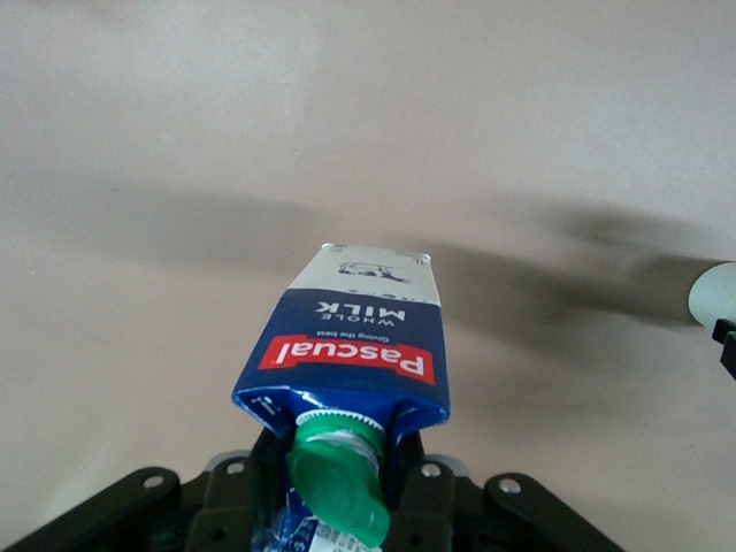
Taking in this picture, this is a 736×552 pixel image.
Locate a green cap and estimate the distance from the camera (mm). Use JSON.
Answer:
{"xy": [339, 488], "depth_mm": 128}

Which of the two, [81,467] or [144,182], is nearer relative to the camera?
[144,182]

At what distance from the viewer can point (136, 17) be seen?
43.2 centimetres

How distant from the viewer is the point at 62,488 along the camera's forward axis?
2.081ft

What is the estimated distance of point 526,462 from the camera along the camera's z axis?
573mm

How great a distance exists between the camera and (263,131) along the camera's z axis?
459 millimetres

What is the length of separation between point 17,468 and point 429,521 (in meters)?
0.773

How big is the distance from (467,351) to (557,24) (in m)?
0.347

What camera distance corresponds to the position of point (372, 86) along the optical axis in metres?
0.440

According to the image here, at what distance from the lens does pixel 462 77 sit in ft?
1.418

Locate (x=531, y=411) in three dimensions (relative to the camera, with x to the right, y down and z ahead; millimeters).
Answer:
(198, 161, 547)

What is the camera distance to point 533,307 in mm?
504

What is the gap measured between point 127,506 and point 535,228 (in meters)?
0.453

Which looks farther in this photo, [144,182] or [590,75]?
[144,182]

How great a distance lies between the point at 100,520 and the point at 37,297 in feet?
1.858

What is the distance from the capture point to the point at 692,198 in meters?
0.455

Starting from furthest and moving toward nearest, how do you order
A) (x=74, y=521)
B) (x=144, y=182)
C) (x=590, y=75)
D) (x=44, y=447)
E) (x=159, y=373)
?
(x=44, y=447) → (x=159, y=373) → (x=144, y=182) → (x=590, y=75) → (x=74, y=521)

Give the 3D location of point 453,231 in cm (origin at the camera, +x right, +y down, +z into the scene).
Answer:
(8.9, -5.3, 48.2)
